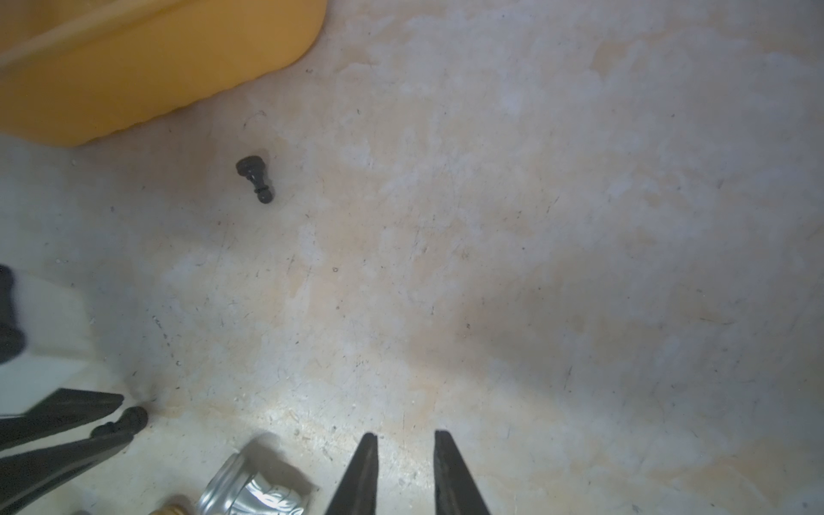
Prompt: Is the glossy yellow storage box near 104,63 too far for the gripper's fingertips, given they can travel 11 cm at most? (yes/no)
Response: Yes

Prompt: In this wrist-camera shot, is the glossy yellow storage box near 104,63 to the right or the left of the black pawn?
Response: Left

